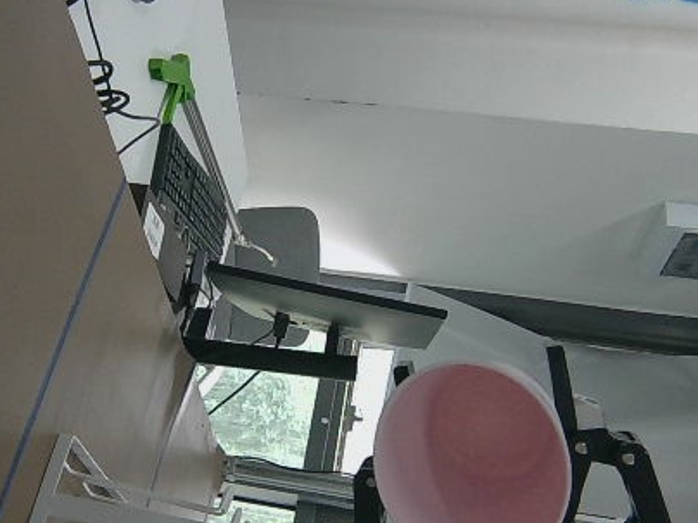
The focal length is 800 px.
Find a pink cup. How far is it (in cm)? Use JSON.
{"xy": [472, 458], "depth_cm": 41.2}
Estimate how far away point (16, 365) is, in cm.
63.6
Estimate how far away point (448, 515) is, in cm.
39.4
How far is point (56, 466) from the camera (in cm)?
72.1
